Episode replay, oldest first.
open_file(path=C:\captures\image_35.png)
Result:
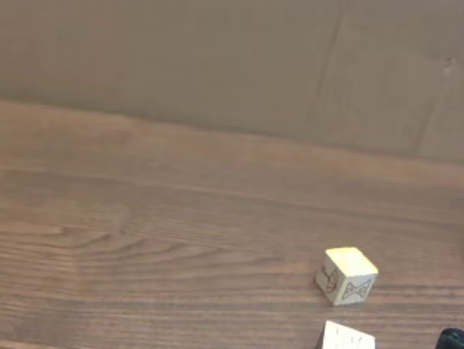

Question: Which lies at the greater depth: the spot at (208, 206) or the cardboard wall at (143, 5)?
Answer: the cardboard wall at (143, 5)

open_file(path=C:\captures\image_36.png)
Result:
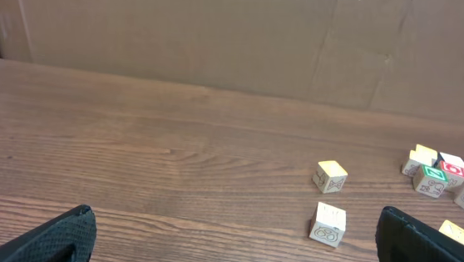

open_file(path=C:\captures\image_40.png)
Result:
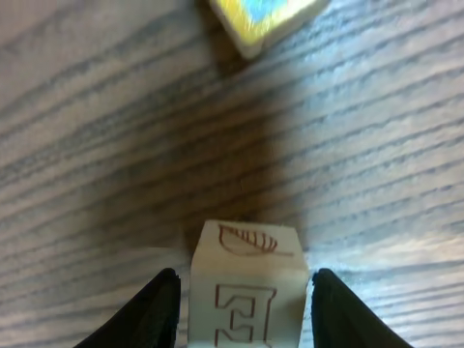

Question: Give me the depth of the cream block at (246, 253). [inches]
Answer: 3 in

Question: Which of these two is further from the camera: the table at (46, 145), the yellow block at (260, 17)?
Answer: the table

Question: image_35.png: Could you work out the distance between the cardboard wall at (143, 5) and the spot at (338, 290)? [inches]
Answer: 15 in

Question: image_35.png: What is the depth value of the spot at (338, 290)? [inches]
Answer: 15 in

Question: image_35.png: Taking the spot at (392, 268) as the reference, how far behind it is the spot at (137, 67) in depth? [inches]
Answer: 6 in

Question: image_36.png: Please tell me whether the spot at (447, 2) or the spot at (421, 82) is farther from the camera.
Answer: the spot at (421, 82)

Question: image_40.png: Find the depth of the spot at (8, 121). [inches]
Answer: 4 in

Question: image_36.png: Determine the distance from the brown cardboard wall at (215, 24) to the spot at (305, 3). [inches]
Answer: 7 in

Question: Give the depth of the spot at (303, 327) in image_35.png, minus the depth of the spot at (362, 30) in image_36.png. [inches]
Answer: -8 in

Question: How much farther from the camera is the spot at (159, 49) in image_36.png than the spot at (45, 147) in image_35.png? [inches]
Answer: 4 in

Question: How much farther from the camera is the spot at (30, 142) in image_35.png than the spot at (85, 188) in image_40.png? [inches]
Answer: 16 in

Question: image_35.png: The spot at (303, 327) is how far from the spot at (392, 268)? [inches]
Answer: 5 in

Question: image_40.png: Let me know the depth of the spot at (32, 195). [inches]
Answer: 4 in

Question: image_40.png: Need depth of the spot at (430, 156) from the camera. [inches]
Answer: 4 in

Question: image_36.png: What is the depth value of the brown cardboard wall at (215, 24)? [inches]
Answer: 22 in

